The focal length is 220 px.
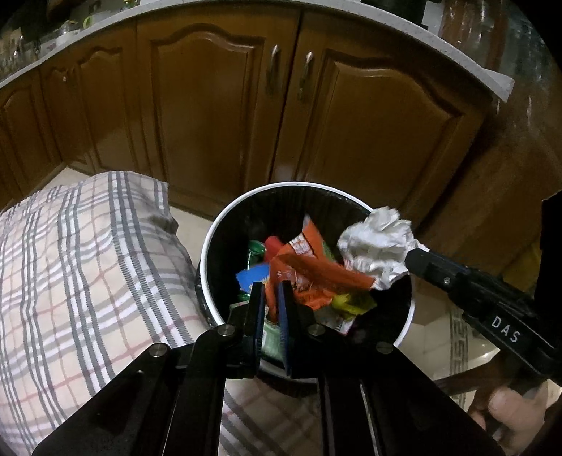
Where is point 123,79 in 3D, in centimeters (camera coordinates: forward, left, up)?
(44.1, 48.2, 47.0)

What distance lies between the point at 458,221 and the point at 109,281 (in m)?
0.738

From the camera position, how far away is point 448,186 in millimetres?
513

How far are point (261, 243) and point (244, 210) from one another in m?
0.048

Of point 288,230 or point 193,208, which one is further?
point 193,208

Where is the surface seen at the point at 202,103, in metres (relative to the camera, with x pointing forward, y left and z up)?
(0.479, 0.195, 0.319)

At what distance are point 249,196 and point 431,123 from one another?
438mm

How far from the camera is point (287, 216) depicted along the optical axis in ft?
0.855

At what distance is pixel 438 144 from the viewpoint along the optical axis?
39.1 centimetres

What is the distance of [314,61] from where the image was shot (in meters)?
0.355

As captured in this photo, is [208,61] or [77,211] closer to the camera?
[77,211]

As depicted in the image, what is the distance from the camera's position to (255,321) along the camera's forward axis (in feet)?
0.276

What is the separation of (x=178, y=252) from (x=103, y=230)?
0.087 meters

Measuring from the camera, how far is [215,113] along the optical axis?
49.3 cm

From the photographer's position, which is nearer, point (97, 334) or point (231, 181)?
point (97, 334)

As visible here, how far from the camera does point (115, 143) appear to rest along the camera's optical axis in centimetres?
65.3

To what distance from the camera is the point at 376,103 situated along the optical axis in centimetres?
38.2

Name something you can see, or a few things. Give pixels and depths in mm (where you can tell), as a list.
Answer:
- orange snack wrapper [308, 268]
- ball [377, 247]: 141 mm
- checked cloth [81, 268]: 145 mm
